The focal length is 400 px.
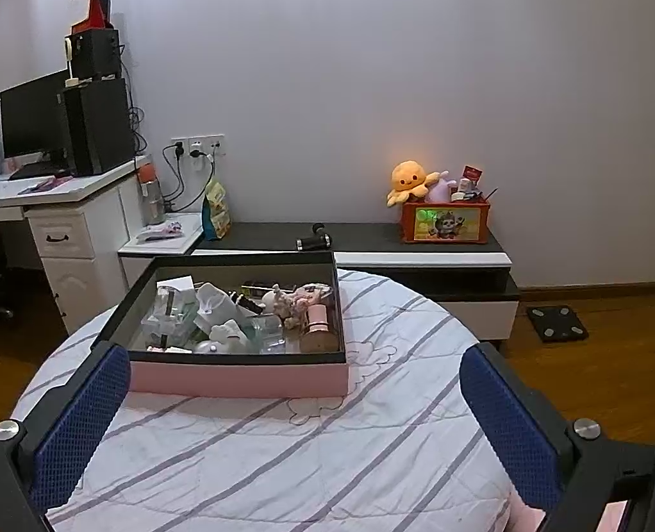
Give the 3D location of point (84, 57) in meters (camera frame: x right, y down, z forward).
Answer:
(-0.904, -0.775, 1.124)

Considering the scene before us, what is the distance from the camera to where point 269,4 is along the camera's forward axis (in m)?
1.269

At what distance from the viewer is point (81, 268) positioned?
1.248 m

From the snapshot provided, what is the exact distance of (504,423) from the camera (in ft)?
0.279

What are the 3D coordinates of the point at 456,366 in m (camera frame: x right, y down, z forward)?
(0.146, 0.115, 0.421)

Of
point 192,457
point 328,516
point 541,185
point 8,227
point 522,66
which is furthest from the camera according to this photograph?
point 8,227

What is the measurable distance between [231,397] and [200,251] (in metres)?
1.105

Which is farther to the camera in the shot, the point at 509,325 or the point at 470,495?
the point at 509,325

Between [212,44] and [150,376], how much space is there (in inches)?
55.87

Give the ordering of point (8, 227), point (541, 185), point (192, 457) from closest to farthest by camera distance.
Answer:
1. point (192, 457)
2. point (541, 185)
3. point (8, 227)

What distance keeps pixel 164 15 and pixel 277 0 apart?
488mm

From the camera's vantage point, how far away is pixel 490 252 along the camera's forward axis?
53.32 inches

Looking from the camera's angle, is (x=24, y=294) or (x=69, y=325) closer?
(x=69, y=325)

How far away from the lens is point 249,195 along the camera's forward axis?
1.632 metres

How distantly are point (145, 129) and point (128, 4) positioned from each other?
588 mm

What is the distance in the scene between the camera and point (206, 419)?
0.363 metres

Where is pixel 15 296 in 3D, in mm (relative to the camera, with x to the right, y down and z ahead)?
(-1812, 221, 1782)

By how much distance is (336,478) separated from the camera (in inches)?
11.94

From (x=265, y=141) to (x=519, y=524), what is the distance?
59.91 inches

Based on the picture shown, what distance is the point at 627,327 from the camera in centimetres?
147.8

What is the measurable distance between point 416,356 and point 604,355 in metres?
1.435

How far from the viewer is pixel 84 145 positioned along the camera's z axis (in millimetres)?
1233
